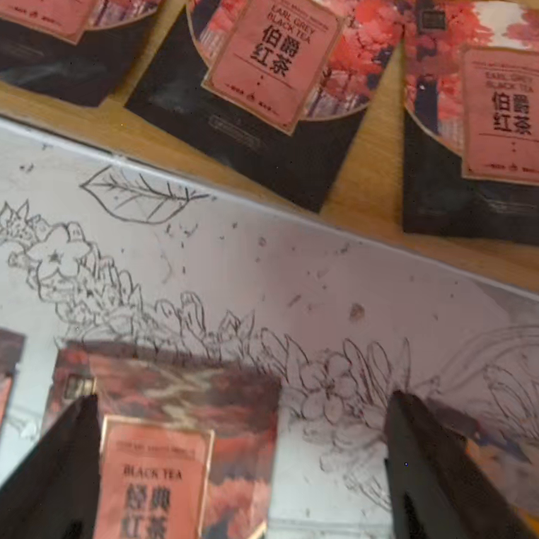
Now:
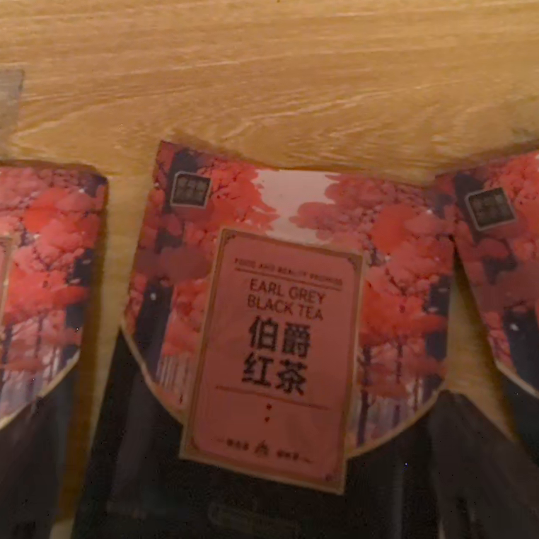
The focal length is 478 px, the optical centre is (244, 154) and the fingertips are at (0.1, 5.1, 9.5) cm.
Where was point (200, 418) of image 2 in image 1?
[219, 68]
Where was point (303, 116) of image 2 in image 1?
out of view
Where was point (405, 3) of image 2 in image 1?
out of view
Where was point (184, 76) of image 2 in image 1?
out of view
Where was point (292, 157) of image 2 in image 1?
out of view
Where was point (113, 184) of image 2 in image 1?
out of view
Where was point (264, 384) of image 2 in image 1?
[263, 64]
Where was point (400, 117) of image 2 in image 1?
out of view
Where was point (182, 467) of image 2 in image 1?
[200, 91]
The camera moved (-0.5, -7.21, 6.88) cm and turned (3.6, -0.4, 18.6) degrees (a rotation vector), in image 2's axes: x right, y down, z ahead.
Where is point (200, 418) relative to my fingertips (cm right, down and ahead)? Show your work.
In image 1: (219, 68)
Lens distortion: small
Corrected for the turn = (219, 68) rotated by (-3.6, 0.4, -18.6) degrees = (201, 110)
Parallax in y = 110 - 418 = -308 px
Pixels from centre = 110 - 154 = -44 px
Depth = (focal length * move down - pixels from centre * move ahead) / parallax = (478 * (-7.21) - (-44) * 6.88) / (-308) = (-3446.38 - (-302.72)) / (-308) = -3143.66 / (-308) = 10.2 cm
Right of the camera ≈ -0.9 cm
Down from the camera ≈ 5.3 cm
Offset = (right, down, depth) - fingertips = (-0.9, 5.3, 10.2) - (0.1, 5.1, 9.5) = (-1.0, 0.2, 0.7) cm
Is that point where the fingertips would close? maybe
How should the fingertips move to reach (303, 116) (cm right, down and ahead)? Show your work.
In image 1: out of view, so can't triangulate
Depth by eye ≈ 13.8 cm
Right of the camera = (x - centre x) * depth / focal length = (303 - 244) * 13.8 / 478 = 1.7 cm
Down from the camera = (y - centre y) * depth / focal length = (116 - 154) * 13.8 / 478 = -1.1 cm
Offset = (right, down, depth) - fingertips = (1.7, -1.1, 13.8) - (0.1, 5.1, 9.5) = (1.6, -6.2, 4.3) cm
Is that point where the fingertips would close? no
